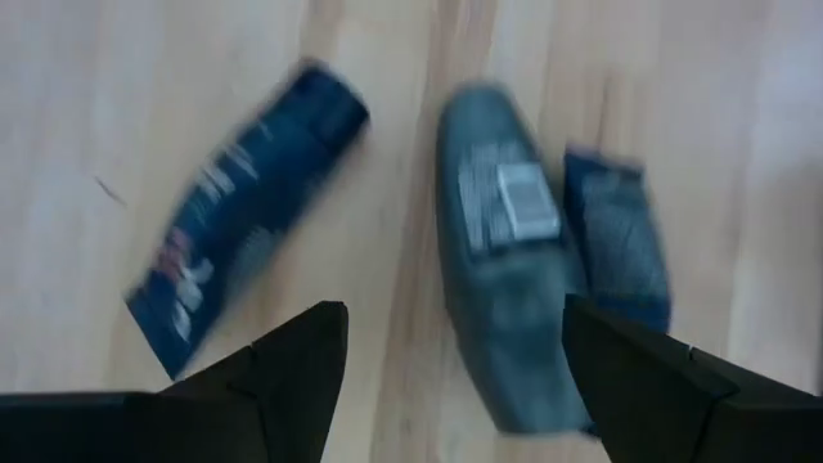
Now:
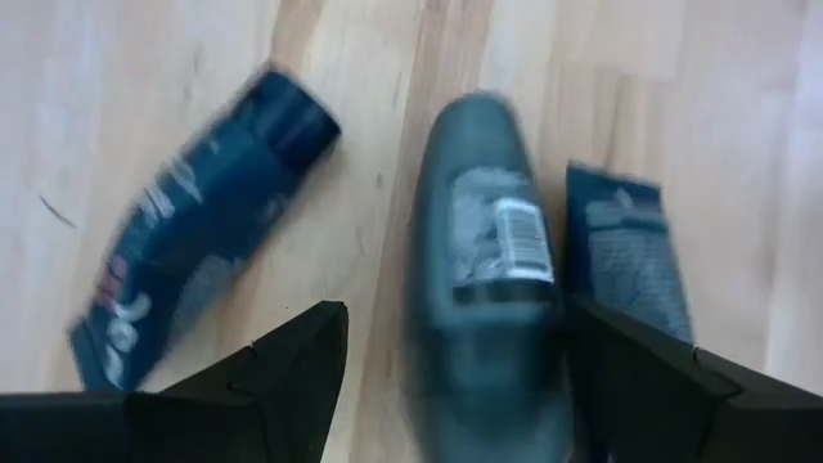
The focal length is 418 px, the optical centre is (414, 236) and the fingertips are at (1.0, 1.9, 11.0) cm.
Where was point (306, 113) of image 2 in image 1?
[341, 102]
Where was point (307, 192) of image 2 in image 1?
[339, 170]
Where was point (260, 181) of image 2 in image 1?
[303, 161]
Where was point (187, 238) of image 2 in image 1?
[242, 211]
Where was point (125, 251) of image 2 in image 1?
[185, 224]
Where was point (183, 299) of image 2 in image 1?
[236, 265]
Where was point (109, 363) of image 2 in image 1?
[178, 319]
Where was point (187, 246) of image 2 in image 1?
[239, 219]
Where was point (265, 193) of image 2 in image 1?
[307, 172]
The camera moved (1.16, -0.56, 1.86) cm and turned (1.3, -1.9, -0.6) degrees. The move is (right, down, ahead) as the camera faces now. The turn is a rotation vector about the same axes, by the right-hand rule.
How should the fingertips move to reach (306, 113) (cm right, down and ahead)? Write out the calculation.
Match in image 1: (341, 102)
Lens distortion: small
Corrected for the turn = (341, 102) rotated by (-1.3, 1.9, 0.6) degrees = (357, 112)
Shift in x = 357 − 306 = 51 px
Pixels from centre = 357 − 414 = -57 px
Depth = (focal length × move right − pixels from centre × move ahead) ÷ shift = (418 × 1.16 − (-57) × 1.86) ÷ 51 = (484.88 − (-106.02)) ÷ 51 = 590.9 ÷ 51 = 11.6 cm
Right of the camera = (x − centre x) × depth ÷ focal length = (306 − 414) × 11.6 ÷ 418 = -3.0 cm
Down from the camera = (y − centre y) × depth ÷ focal length = (113 − 236) × 11.6 ÷ 418 = -3.4 cm
Offset = (right, down, depth) − fingertips = (-3.0, -3.4, 11.6) − (1.0, 1.9, 11.0) = (-4.0, -5.3, 0.6) cm
Would the fingertips close on that exact spot? no
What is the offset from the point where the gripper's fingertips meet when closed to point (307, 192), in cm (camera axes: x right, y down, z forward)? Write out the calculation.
Match in image 1: (339, 170)
Lens distortion: small
Corrected for the turn = (339, 170) rotated by (-1.3, 1.9, 0.6) degrees = (354, 179)
Shift in x = 354 − 307 = 47 px
Pixels from centre = 354 − 414 = -60 px
Depth = (focal length × move right − pixels from centre × move ahead) ÷ shift = (418 × 1.16 − (-60) × 1.86) ÷ 47 = (484.88 − (-111.6)) ÷ 47 = 596.48 ÷ 47 = 12.7 cm
Right of the camera = (x − centre x) × depth ÷ focal length = (307 − 414) × 12.7 ÷ 418 = -3.3 cm
Down from the camera = (y − centre y) × depth ÷ focal length = (192 − 236) × 12.7 ÷ 418 = -1.3 cm
Offset = (right, down, depth) − fingertips = (-3.3, -1.3, 12.7) − (1.0, 1.9, 11.0) = (-4.3, -3.2, 1.7) cm
Would the fingertips close on that exact spot? no
